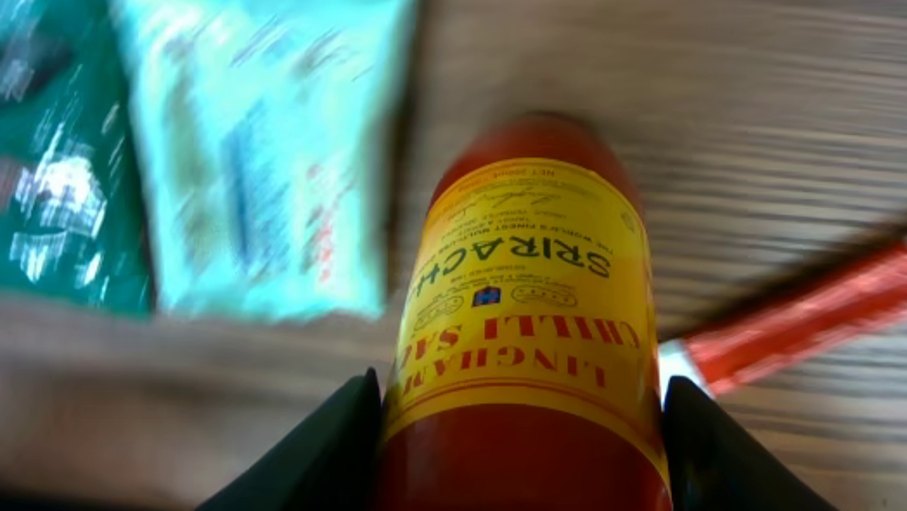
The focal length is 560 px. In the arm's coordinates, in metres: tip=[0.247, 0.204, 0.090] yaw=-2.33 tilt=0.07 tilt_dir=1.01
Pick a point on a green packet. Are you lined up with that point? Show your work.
Green packet: pixel (59, 219)
Where the gripper would land: (543, 169)
Offset right in the picture ~ -0.168 m
Offset up in the picture ~ -0.019 m
Picture right, in the arm's axes = (cos(yaw), sin(yaw)) = (cos(-2.33), sin(-2.33)) = (-0.688, -0.725)
Picture up, in the arm's axes = (-sin(yaw), cos(yaw)) = (0.725, -0.688)
Move = offset right * picture right + offset up * picture up = -0.168 * (-0.688, -0.725) + (-0.019) * (0.725, -0.688) = (0.102, 0.135) m
Goal = tip + move = (0.247, 0.204) + (0.102, 0.135) = (0.349, 0.339) m
Distance to move = sqrt(0.102**2 + 0.135**2) = 0.169 m
Lined up (within 0.02 m)? 0.169 >= 0.02, so no
